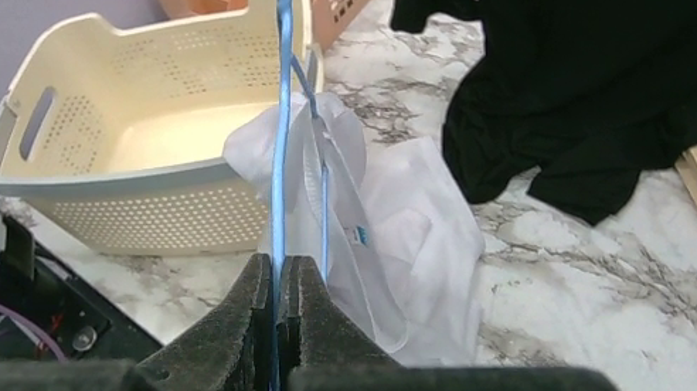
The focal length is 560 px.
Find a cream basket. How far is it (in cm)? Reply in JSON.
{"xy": [114, 121], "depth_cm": 83.2}
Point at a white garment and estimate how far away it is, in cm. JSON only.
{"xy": [407, 241], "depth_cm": 62.4}
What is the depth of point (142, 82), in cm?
80.6
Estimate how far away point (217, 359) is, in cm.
7.9
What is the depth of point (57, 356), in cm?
66.0
